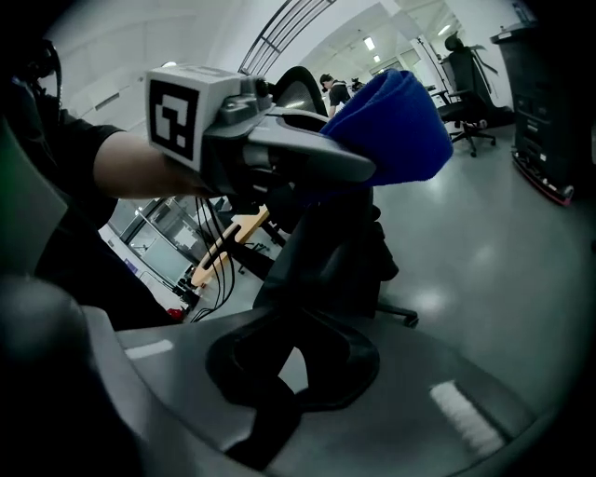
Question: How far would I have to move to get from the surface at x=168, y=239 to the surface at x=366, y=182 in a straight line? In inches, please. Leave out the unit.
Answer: 187.8

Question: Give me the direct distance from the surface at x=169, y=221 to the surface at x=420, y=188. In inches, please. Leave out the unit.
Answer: 210.1

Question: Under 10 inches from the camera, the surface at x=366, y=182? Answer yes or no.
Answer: yes

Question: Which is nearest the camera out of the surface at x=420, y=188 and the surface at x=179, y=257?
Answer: surface at x=420, y=188

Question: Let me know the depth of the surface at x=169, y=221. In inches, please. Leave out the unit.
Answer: 125.3

